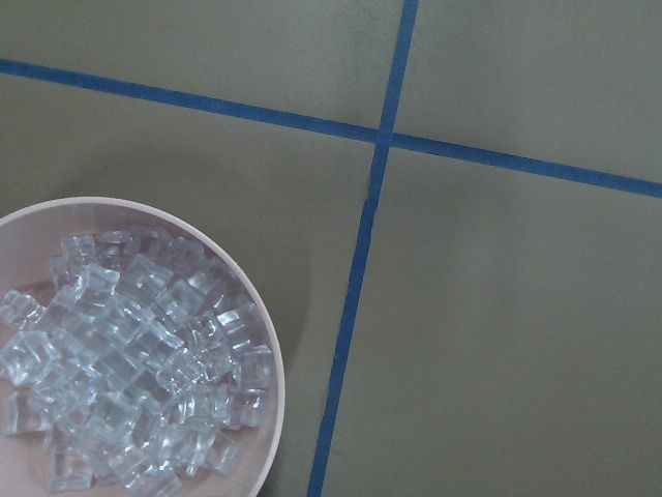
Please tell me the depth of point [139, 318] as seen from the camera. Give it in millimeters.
283 mm
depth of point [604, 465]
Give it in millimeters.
338 mm
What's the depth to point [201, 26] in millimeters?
337 mm
